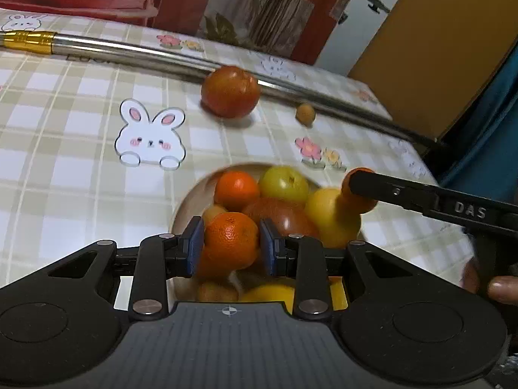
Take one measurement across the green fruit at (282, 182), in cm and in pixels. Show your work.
Real span ≈ 4.5 cm
Edge pixels: (260, 178), (309, 187)
Span in the image = √((309 - 260)² + (187 - 178)²) = 50 px
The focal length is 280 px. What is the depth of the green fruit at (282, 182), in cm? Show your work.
Depth = focal length × real span / span in the image = 280 × 4.5 / 50 = 25.2 cm
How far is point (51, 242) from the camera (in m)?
0.17
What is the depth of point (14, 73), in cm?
25.2
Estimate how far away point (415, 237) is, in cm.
32.5
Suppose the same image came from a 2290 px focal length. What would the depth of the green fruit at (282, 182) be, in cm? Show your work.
Depth = focal length × real span / span in the image = 2290 × 4.5 / 50 = 206.1 cm
